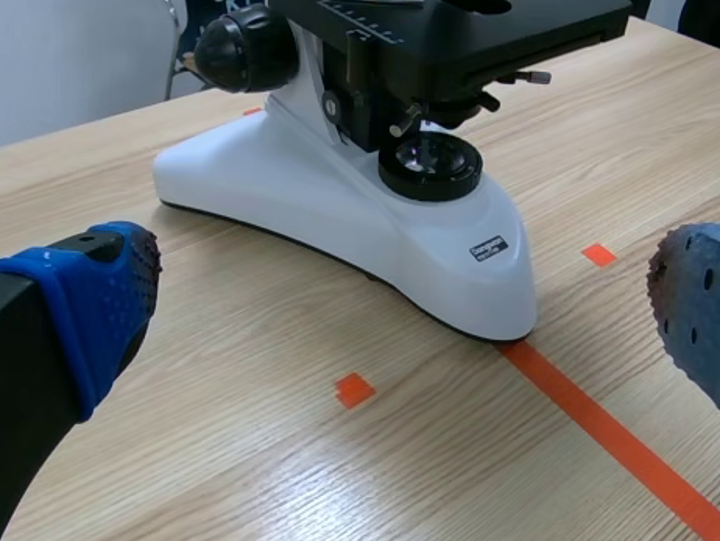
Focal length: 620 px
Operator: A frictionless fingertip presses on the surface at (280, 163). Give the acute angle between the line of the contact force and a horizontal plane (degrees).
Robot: 63
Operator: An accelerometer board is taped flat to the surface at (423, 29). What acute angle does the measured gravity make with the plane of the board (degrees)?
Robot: 88
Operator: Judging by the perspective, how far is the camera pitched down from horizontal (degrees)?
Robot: 43
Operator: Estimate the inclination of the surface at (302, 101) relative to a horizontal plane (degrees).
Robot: 89
